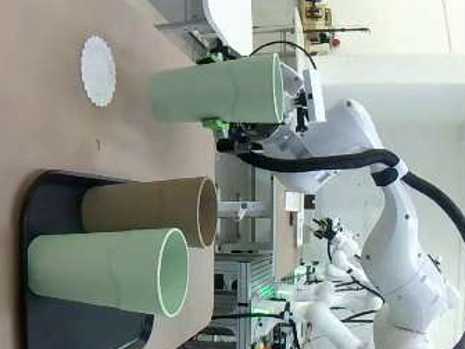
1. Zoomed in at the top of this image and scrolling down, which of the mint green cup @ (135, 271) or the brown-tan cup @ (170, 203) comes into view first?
The brown-tan cup
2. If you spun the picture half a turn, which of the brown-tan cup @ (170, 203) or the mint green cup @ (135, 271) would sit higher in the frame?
The mint green cup
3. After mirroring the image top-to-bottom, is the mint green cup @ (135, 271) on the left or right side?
Left
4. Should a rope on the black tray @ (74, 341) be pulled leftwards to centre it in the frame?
No
